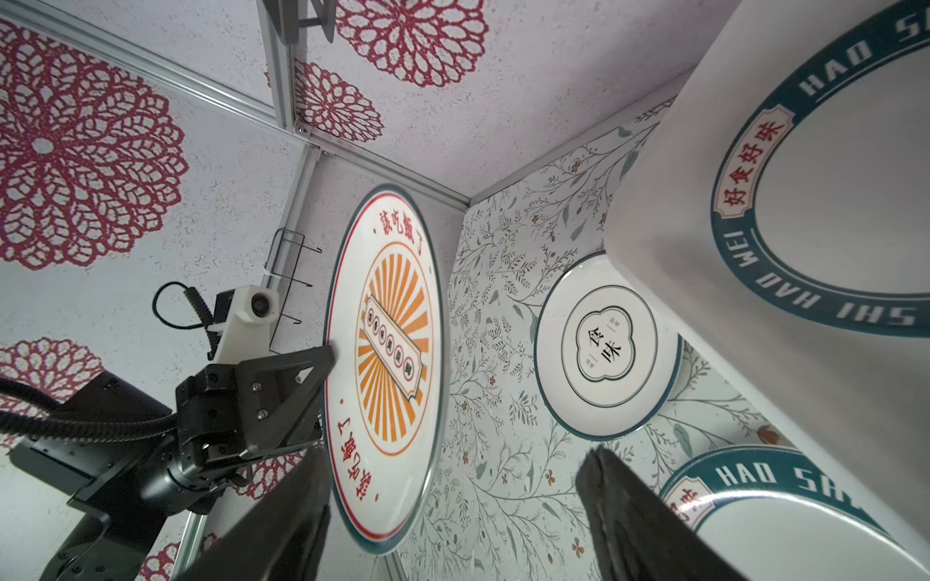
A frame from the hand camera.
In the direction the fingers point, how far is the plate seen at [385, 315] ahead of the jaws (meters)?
0.109 m

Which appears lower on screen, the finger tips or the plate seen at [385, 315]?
the finger tips

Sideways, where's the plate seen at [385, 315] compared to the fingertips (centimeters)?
left 4.8 cm

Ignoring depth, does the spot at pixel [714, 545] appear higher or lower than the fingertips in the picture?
lower

